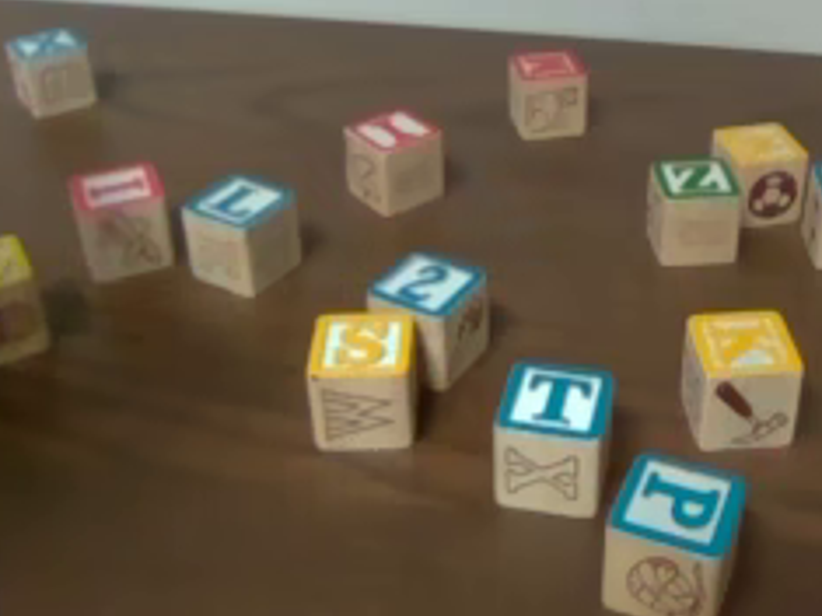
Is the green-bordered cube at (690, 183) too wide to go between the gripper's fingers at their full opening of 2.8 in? no
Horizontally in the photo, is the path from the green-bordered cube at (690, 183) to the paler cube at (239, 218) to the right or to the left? left
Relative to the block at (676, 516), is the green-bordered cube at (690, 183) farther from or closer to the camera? farther
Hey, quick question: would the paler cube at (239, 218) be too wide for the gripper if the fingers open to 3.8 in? no
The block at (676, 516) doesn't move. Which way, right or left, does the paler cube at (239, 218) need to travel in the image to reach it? right
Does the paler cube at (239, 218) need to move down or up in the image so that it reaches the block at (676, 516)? down
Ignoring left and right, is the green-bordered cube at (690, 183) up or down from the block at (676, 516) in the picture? up
